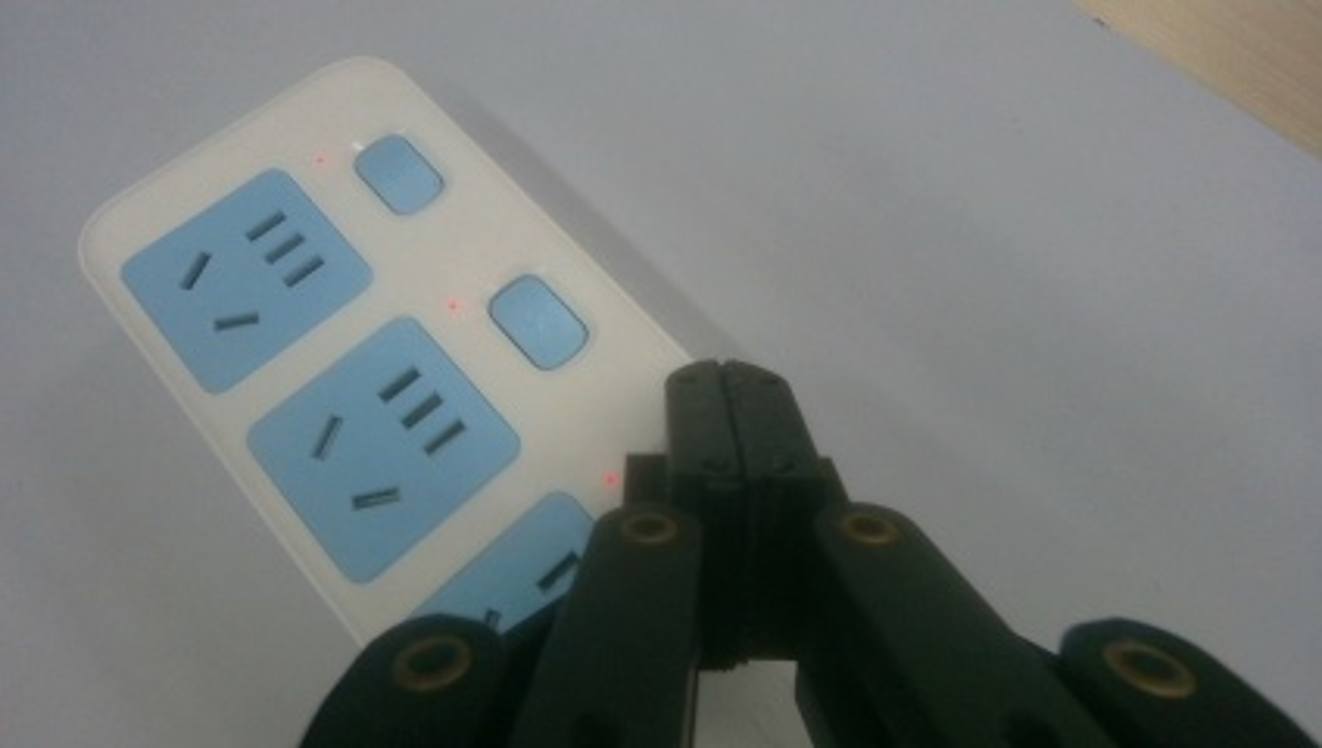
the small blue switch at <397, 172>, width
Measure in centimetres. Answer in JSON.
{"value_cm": 1.2}
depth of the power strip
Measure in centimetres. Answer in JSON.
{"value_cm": 11.7}
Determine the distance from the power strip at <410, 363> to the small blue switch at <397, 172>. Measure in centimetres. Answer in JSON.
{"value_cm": 4.0}
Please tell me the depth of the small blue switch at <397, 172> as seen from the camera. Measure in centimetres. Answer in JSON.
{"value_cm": 13.0}
